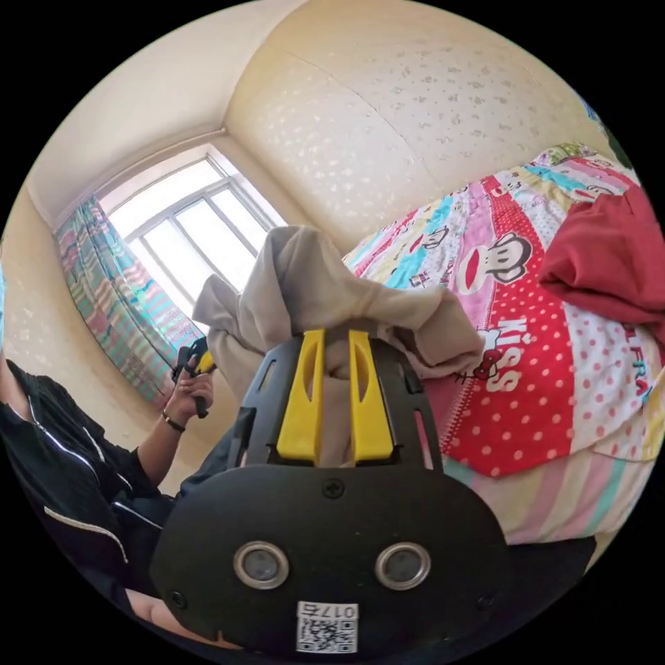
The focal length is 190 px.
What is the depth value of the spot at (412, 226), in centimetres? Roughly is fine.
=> 100
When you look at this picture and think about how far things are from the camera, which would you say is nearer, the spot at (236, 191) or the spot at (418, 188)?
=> spot at (418, 188)
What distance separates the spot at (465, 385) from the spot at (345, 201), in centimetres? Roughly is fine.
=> 210
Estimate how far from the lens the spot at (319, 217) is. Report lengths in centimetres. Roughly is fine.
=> 203
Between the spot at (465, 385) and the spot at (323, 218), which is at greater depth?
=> spot at (323, 218)
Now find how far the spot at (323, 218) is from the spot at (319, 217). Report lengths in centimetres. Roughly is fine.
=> 5
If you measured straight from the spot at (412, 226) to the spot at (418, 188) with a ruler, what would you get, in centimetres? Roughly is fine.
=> 61
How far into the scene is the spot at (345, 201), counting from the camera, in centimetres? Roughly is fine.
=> 168
